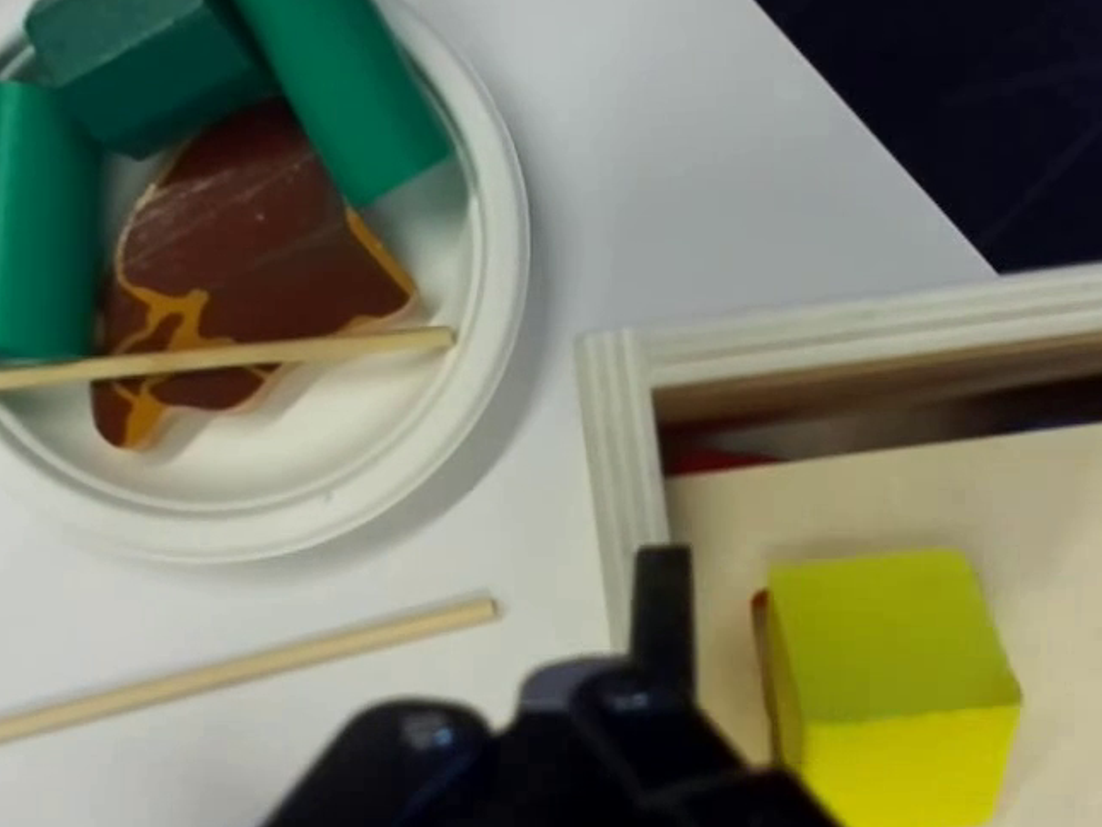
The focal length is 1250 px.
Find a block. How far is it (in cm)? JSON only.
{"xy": [137, 35], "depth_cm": 27.6}
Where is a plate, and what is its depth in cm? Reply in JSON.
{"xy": [265, 479], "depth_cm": 31.2}
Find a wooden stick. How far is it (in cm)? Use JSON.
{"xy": [463, 615], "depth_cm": 31.5}
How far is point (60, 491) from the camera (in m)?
0.295
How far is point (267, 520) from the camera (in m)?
0.301
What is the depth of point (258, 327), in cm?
30.4
